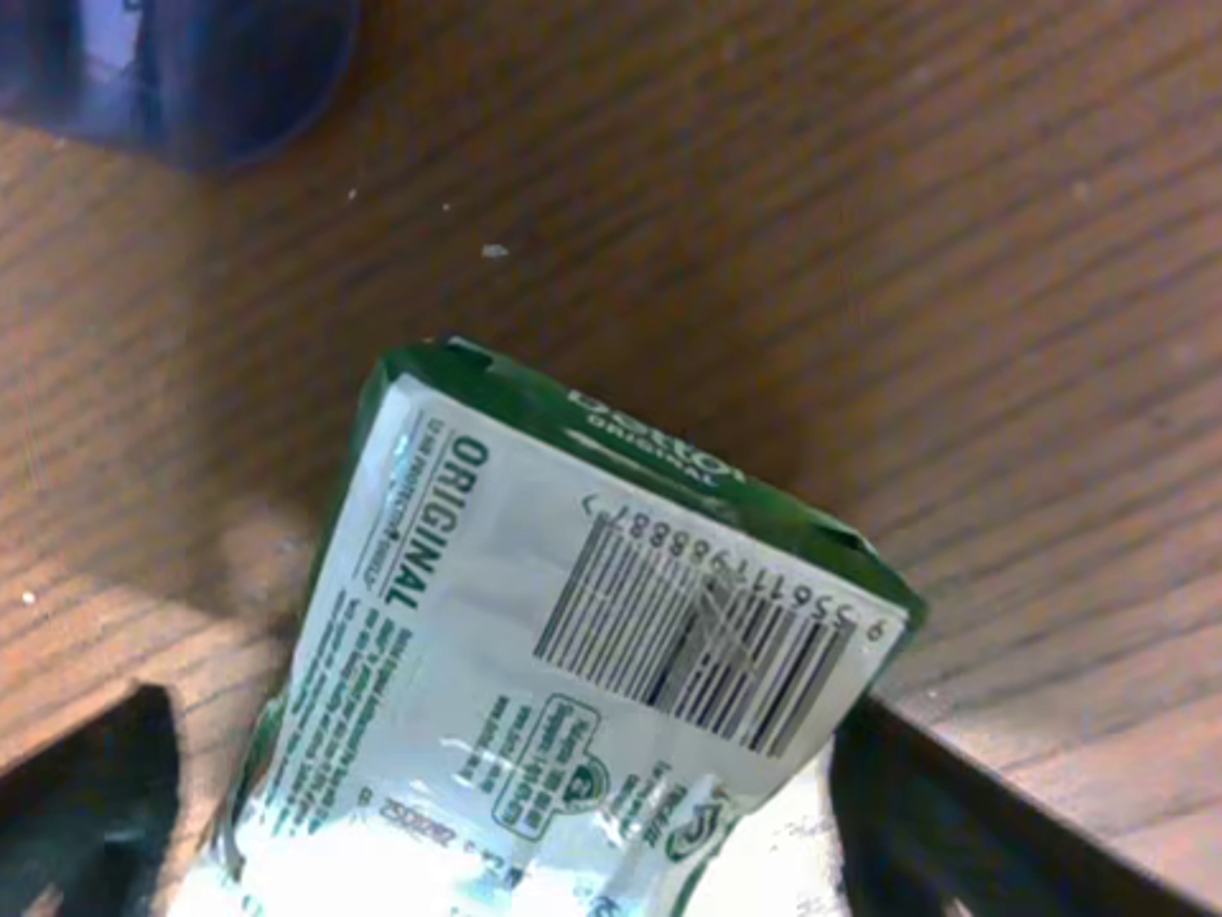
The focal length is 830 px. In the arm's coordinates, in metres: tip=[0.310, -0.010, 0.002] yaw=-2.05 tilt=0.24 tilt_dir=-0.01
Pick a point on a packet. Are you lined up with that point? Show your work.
Packet: at (604, 627)
Spot straight below the gripper: (502, 758)
Offset right in the image ≈ 0.010 m
Offset up in the image ≈ 0.023 m
Image right, in the arm's axes = (cos(yaw), sin(yaw)) = (cos(-2.05), sin(-2.05)) = (-0.461, -0.887)
Image up, in the arm's axes = (-sin(yaw), cos(yaw)) = (0.887, -0.461)
Move = offset right × image right + offset up × image up = 0.010 × (-0.461, -0.887) + 0.023 × (0.887, -0.461) = (0.016, -0.019) m
Goal = tip + move = (0.310, -0.010) + (0.016, -0.019) = (0.326, -0.029) m
Length of the move = √(0.016² + (-0.019)²) = 0.025 m
Lined up (within 0.02 m)? 0.025 ≥ 0.02, so no
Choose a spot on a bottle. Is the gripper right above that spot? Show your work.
Bottle: at (187, 80)
Spot straight below the gripper: (502, 758)
Offset right in the image ≈ -0.039 m
Offset up in the image ≈ 0.077 m
Image right, in the arm's axes = (cos(yaw), sin(yaw)) = (cos(-2.05), sin(-2.05)) = (-0.461, -0.887)
Image up, in the arm's axes = (-sin(yaw), cos(yaw)) = (0.887, -0.461)
Move = offset right × image right + offset up × image up = -0.039 × (-0.461, -0.887) + 0.077 × (0.887, -0.461) = (0.086, -0.001) m
Goal = tip + move = (0.310, -0.010) + (0.086, -0.001) = (0.396, -0.011) m
Length of the move = √(0.086² + (-0.001)²) = 0.086 m
Lined up (within 0.02 m)? 0.086 ≥ 0.02, so no
